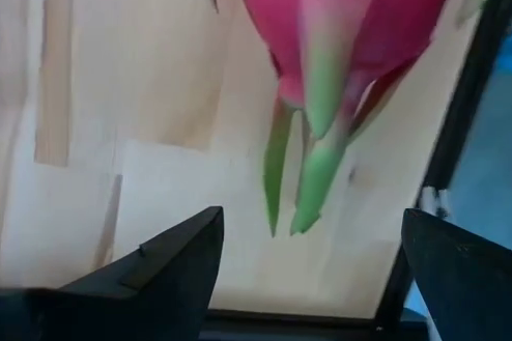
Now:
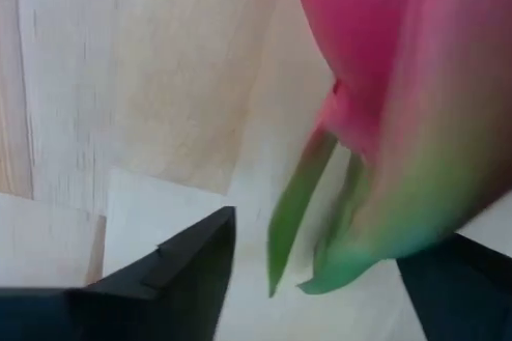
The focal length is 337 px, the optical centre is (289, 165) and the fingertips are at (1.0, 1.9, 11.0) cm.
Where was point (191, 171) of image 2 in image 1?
[184, 136]
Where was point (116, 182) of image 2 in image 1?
[130, 150]
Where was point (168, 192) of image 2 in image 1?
[168, 153]
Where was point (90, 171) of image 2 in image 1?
[112, 142]
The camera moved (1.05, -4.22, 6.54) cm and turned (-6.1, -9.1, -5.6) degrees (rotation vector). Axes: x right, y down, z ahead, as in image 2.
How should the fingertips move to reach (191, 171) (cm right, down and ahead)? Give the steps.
Match in image 1: (184, 136)
Lens distortion: small
With the camera's turn undone = (184, 136) rotated by (6.1, 9.1, 5.6) degrees = (244, 94)
Disparity in y = 94 − 171 = -77 px
Pixels from centre = 94 − 165 = -71 px
Depth = (focal length × move down − pixels from centre × move ahead) ÷ disparity = (337 × (-4.22) − (-71) × 6.54) ÷ (-77) = (-1422.14 − (-464.34)) ÷ (-77) = -957.8 ÷ (-77) = 12.4 cm
Right of the camera = (x − centre x) × depth ÷ focal length = (191 − 289) × 12.4 ÷ 337 = -3.6 cm
Down from the camera = (y − centre y) × depth ÷ focal length = (171 − 165) × 12.4 ÷ 337 = 0.2 cm
Offset = (right, down, depth) − fingertips = (-3.6, 0.2, 12.4) − (1.0, 1.9, 11.0) = (-4.6, -1.7, 1.4) cm
Between the fingers? no
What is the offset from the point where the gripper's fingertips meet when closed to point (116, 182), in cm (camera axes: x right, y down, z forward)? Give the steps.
Match in image 1: (130, 150)
Lens distortion: small
With the camera's turn undone = (130, 150) rotated by (6.1, 9.1, 5.6) degrees = (194, 103)
Disparity in y = 103 − 182 = -79 px
Pixels from centre = 103 − 165 = -62 px
Depth = (focal length × move down − pixels from centre × move ahead) ÷ disparity = (337 × (-4.22) − (-62) × 6.54) ÷ (-79) = (-1422.14 − (-405.48)) ÷ (-79) = -1016.66 ÷ (-79) = 12.9 cm
Right of the camera = (x − centre x) × depth ÷ focal length = (116 − 289) × 12.9 ÷ 337 = -6.6 cm
Down from the camera = (y − centre y) × depth ÷ focal length = (182 − 165) × 12.9 ÷ 337 = 0.7 cm
Offset = (right, down, depth) − fingertips = (-6.6, 0.7, 12.9) − (1.0, 1.9, 11.0) = (-7.6, -1.2, 1.9) cm
Between the fingers? no
